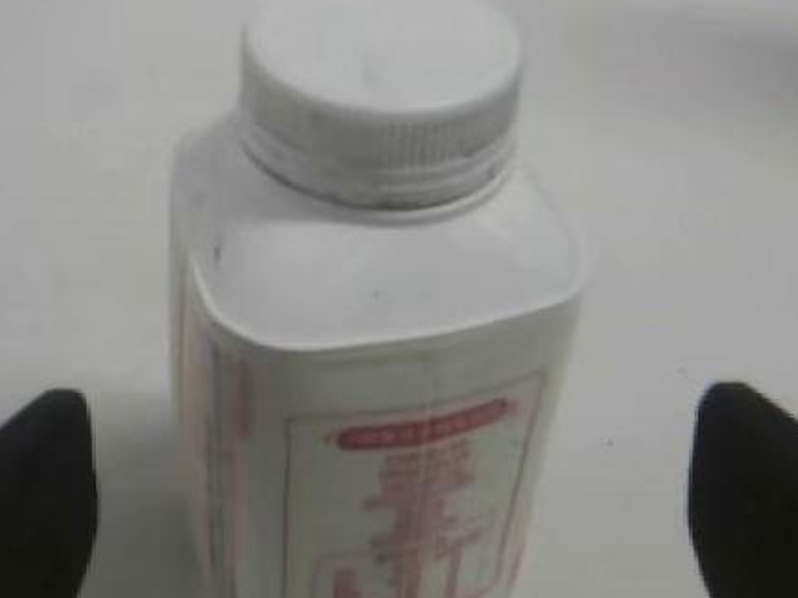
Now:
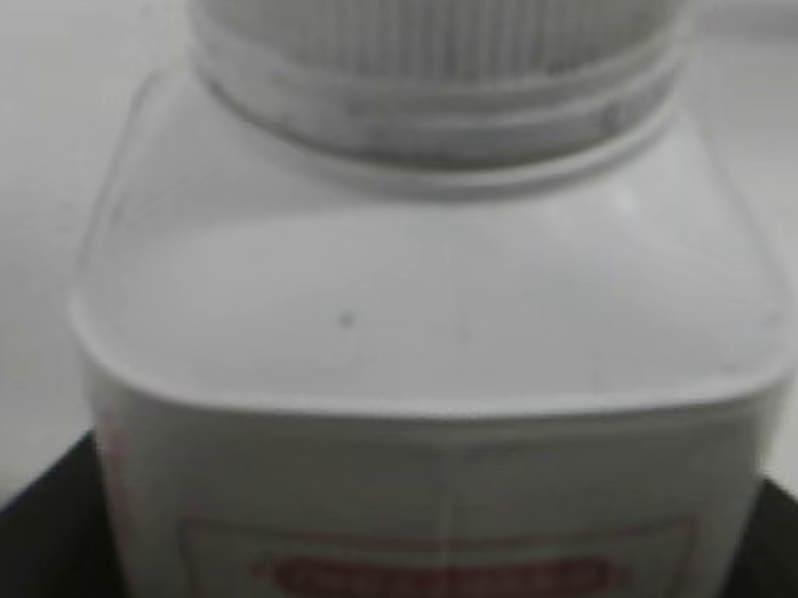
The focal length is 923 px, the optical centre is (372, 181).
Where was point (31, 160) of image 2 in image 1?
[41, 215]
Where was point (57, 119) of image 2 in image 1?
[69, 175]
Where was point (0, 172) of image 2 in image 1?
[14, 225]
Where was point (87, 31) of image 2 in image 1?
[106, 87]
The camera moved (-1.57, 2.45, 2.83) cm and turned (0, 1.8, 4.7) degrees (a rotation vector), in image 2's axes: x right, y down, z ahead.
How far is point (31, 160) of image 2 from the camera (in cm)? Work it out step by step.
Same point in image 1: (41, 215)
Lens distortion: small
With the camera's turn undone = (41, 215) rotated by (0, -1.8, -4.7) degrees = (12, 244)
Parallax in y = 244 − 160 = 84 px
Pixels from centre = 244 − 181 = 63 px
Depth = (focal length × move down − pixels from centre × move ahead) / parallax = (923 × 2.45 − 63 × 2.83) / 84 = (2261.35 − 178.29) / 84 = 2083.06 / 84 = 24.8 cm
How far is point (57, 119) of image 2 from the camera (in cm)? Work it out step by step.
Same point in image 1: (69, 175)
Lens distortion: small
With the camera's turn undone = (69, 175) rotated by (0, -1.8, -4.7) degrees = (37, 201)
Parallax in y = 201 − 119 = 82 px
Pixels from centre = 201 − 181 = 20 px
Depth = (focal length × move down − pixels from centre × move ahead) / parallax = (923 × 2.45 − 20 × 2.83) / 82 = (2261.35 − 56.6) / 82 = 2204.75 / 82 = 26.9 cm
